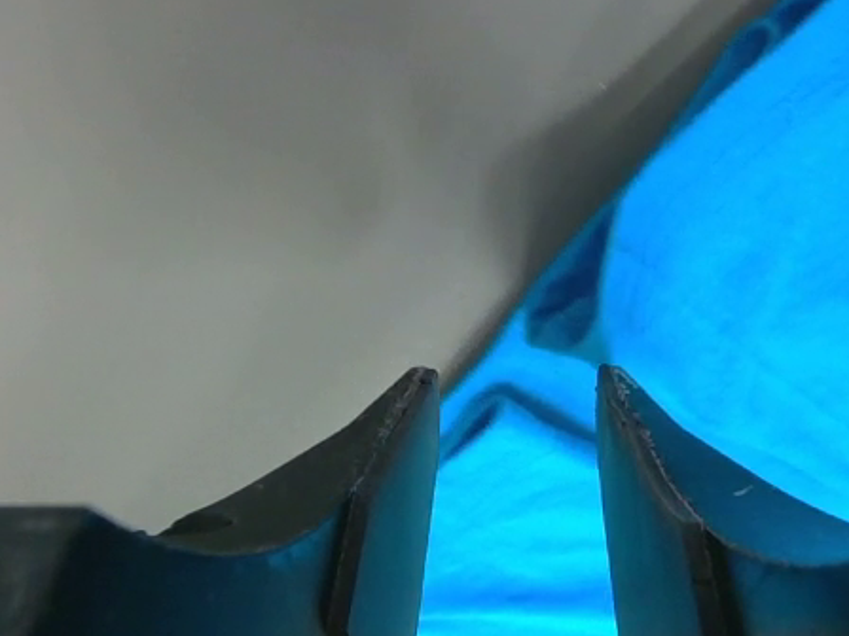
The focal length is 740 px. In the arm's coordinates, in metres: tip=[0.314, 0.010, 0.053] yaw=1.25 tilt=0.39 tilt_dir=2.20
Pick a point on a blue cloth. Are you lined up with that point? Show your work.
Blue cloth: at (813, 277)
Going straight down, the gripper lands at: (479, 284)
Error right in the image ≈ 0.088 m
Error up in the image ≈ -0.007 m
Image right, in the arm's axes = (cos(yaw), sin(yaw)) = (cos(1.25), sin(1.25)) = (0.315, 0.949)
Image up, in the arm's axes = (-sin(yaw), cos(yaw)) = (-0.949, 0.315)
Move = error right · image right + error up · image up = 0.088 · (0.315, 0.949) + (-0.007) · (-0.949, 0.315) = (0.034, 0.081) m
New position = tip + move = (0.314, 0.010) + (0.034, 0.081) = (0.348, 0.091) m
Distance to move = √(0.034² + 0.081²) = 0.088 m
Lined up (within 0.02 m)? 0.088 ≥ 0.02, so no
